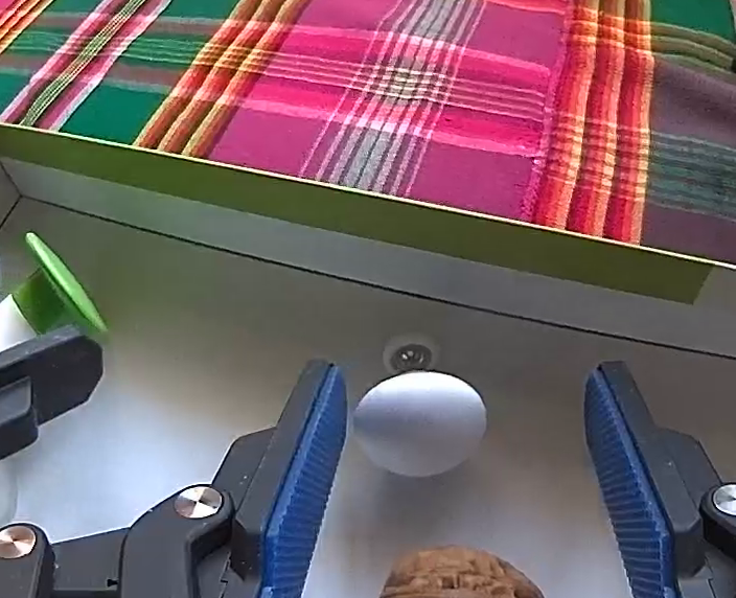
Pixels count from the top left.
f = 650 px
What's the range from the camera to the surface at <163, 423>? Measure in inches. Approximately 5.7 in.
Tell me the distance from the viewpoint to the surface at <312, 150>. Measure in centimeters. It's roughly 18.5 cm from the lens.
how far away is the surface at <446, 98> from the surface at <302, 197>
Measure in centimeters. My estimate is 7.7 cm.
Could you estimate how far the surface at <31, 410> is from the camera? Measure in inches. Roughly 4.4 in.
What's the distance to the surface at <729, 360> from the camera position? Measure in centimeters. Close to 13.4 cm.
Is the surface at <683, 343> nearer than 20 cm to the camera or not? yep
